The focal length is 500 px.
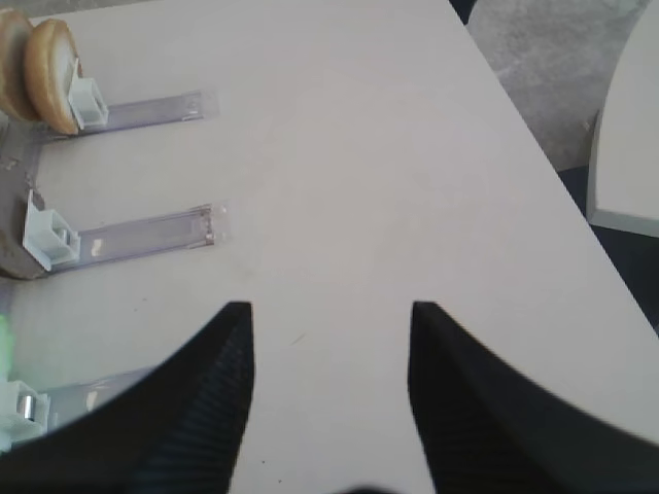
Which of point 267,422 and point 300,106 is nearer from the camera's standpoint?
point 267,422

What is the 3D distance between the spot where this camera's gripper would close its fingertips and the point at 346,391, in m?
0.213

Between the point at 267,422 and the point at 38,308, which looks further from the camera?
the point at 38,308

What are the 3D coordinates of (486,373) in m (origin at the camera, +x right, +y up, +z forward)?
(0.026, -0.024, 0.085)

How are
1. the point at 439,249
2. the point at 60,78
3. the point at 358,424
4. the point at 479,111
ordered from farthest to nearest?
the point at 479,111 > the point at 60,78 > the point at 439,249 > the point at 358,424

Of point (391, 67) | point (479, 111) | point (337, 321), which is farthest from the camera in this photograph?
point (391, 67)

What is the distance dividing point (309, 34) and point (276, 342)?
361mm

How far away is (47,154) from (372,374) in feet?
1.141

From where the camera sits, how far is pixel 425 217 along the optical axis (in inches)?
15.78

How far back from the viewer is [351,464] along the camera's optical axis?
0.296 meters

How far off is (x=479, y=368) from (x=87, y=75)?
21.48 inches

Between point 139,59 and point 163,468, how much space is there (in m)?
0.551

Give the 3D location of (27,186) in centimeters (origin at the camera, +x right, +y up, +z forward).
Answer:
(-22.1, 3.2, 36.7)

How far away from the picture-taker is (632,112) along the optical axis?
55.5 centimetres

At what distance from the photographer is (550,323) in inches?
13.58

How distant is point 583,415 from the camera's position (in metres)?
0.072

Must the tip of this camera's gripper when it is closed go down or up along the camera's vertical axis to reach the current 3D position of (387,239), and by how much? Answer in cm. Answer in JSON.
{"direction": "up", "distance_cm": 2.7}

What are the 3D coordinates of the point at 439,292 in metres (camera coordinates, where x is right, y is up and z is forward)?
(0.077, -0.044, 0.361)

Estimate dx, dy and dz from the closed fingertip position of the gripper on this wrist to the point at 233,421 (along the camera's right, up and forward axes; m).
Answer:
(-0.020, -0.005, -0.019)

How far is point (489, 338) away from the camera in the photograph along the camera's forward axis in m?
0.340

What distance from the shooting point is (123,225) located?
0.404 m

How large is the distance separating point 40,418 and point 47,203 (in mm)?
187

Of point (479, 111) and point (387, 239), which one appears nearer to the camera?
point (387, 239)

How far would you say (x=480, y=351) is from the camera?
9.3 centimetres

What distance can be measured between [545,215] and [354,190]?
15.2 centimetres

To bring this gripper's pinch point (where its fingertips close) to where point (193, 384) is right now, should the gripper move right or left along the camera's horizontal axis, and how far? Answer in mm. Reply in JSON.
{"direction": "left", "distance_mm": 22}

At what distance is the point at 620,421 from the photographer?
0.307 m
